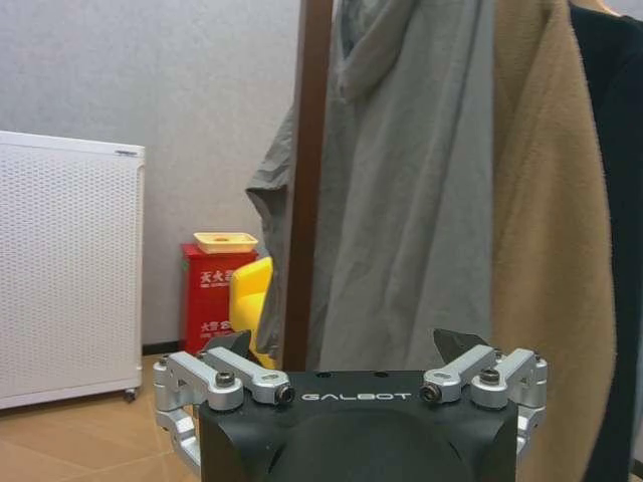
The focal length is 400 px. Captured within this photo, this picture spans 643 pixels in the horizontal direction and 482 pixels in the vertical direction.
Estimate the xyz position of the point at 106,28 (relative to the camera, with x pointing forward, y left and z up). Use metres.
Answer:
(1.628, 0.901, 0.909)

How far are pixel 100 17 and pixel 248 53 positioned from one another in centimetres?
63.8

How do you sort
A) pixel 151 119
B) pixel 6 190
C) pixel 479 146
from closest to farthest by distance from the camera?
pixel 479 146 < pixel 6 190 < pixel 151 119

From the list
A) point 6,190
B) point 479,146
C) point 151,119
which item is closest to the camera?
point 479,146

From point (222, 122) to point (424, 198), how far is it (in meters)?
1.795

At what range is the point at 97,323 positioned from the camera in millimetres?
1473

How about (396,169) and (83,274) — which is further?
(83,274)

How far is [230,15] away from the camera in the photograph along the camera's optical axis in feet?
6.090

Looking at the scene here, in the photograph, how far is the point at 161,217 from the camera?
188.2 cm

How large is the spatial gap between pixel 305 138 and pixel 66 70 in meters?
1.590

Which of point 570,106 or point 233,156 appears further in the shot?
point 233,156

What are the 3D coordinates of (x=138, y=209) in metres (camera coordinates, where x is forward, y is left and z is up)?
(1.440, 0.678, 0.136)

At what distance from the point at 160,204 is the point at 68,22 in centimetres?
80.0

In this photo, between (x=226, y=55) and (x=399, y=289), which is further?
(x=226, y=55)

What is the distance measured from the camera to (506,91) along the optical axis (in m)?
0.357

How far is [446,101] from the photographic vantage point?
13.17 inches

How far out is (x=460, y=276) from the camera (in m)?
0.319

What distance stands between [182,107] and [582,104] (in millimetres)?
1824

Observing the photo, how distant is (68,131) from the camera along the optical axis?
163.2 cm

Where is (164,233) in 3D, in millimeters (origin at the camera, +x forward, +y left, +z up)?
(1896, 765, 63)

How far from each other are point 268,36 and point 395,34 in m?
1.780

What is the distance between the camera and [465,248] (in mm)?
318

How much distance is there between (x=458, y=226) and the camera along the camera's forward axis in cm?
32.3
